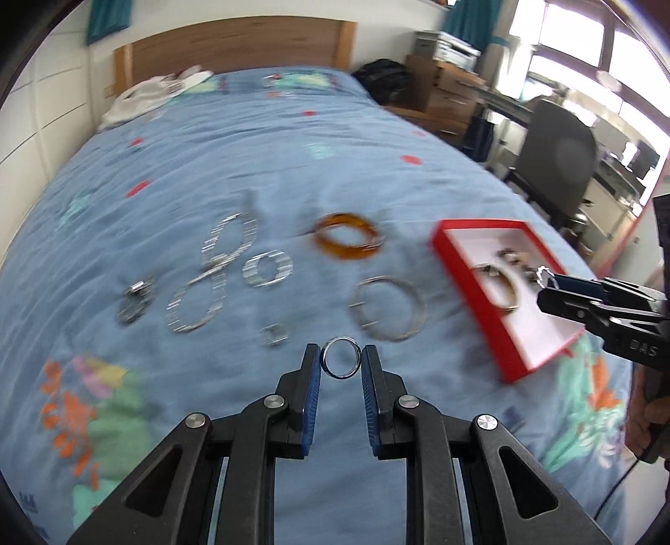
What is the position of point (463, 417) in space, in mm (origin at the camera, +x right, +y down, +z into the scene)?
(107, 115, 183)

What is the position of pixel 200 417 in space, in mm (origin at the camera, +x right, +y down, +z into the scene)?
(-44, 42, 65)

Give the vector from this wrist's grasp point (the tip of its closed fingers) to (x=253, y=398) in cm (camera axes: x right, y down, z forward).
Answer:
(-6.6, 5.3, 4.7)

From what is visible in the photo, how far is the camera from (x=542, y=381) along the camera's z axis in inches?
8.14

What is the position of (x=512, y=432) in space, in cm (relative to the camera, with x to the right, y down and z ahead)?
(16.2, 13.9, 17.2)

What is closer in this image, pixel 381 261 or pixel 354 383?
pixel 354 383

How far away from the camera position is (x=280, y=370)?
0.195m

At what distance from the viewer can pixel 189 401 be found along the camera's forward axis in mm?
164

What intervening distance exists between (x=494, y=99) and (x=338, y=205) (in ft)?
4.974

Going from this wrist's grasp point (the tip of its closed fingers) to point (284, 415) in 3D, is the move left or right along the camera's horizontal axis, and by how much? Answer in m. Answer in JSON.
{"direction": "left", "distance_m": 0.018}

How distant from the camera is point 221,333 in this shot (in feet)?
0.672

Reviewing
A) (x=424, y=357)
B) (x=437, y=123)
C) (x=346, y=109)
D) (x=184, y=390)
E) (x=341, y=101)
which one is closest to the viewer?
(x=184, y=390)

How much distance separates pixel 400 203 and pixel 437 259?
119 millimetres

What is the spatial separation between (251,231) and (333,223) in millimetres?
98

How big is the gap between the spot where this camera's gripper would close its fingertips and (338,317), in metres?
0.101

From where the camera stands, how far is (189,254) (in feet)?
0.811

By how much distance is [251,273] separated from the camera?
0.247 metres

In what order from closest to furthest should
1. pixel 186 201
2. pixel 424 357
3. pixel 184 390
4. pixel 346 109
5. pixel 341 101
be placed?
pixel 184 390 → pixel 424 357 → pixel 186 201 → pixel 346 109 → pixel 341 101

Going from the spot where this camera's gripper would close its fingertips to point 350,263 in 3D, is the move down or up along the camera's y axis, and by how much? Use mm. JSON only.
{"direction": "up", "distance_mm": 58}

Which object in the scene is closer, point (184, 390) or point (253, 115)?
point (184, 390)

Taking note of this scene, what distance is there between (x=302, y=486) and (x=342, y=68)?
193.9cm

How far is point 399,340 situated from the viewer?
224 millimetres

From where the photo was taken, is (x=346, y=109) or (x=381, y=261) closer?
(x=381, y=261)

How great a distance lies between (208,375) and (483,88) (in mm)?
1875

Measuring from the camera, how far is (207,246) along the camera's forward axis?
257 mm

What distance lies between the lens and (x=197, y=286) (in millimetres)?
228
